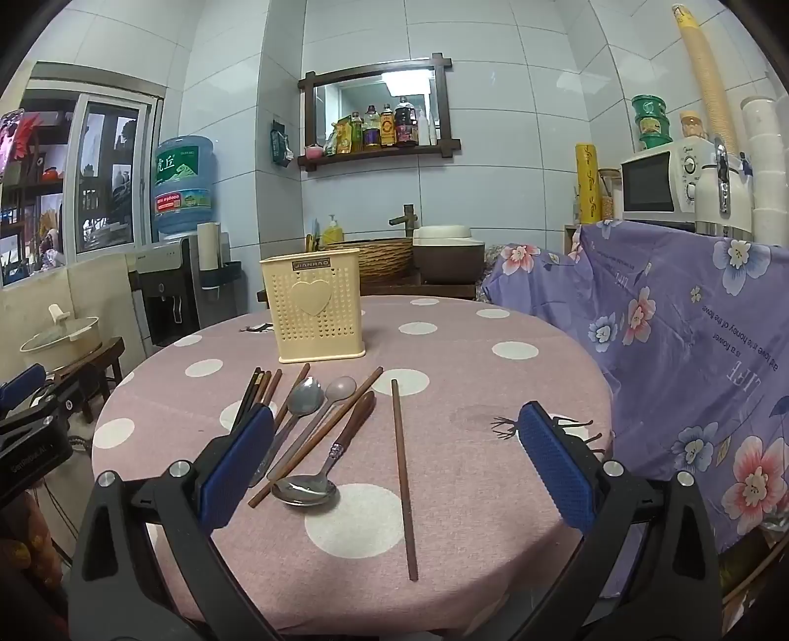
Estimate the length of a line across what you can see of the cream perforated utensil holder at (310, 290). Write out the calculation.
True size ≈ 13.0 cm
Edge pixels: (270, 309), (360, 302)
Size in pixels = √((360 − 270)² + (309 − 302)²) = 90 px
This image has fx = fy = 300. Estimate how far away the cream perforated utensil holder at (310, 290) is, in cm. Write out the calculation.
Distance from the camera = focal length × true size / size in pixels = 300 × 13.0 / 90 = 43.3 cm
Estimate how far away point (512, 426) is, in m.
0.259
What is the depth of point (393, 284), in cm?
101.5
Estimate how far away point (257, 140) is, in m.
0.967
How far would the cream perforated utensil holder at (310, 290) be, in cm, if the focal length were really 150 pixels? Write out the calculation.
Distance from the camera = focal length × true size / size in pixels = 150 × 13.0 / 90 = 21.7 cm
